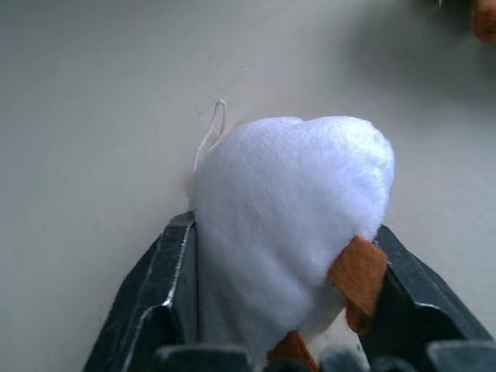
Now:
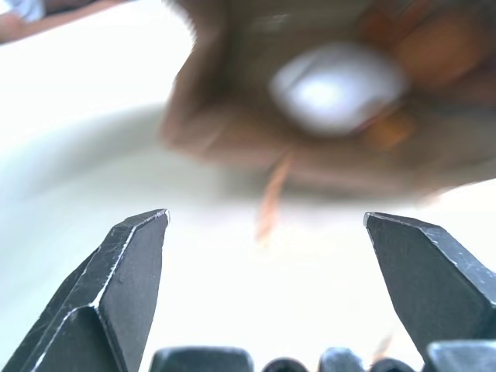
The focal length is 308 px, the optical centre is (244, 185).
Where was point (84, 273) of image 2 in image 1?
on the gripper
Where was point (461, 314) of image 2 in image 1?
on the gripper
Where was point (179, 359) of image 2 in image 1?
on the gripper
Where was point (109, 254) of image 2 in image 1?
on the gripper
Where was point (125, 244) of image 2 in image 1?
on the gripper
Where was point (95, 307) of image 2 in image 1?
on the gripper
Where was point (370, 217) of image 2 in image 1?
on the gripper
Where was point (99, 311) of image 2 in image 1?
on the gripper
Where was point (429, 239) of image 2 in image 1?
on the gripper
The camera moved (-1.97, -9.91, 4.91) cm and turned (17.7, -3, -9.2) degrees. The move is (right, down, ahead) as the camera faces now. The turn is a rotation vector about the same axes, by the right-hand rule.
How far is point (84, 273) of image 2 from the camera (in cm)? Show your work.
In image 1: it moves with the camera, so can't triangulate
Depth by eye ≈ 6.3 cm
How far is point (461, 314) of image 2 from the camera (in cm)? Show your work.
In image 1: it moves with the camera, so can't triangulate
Depth by eye ≈ 6.2 cm
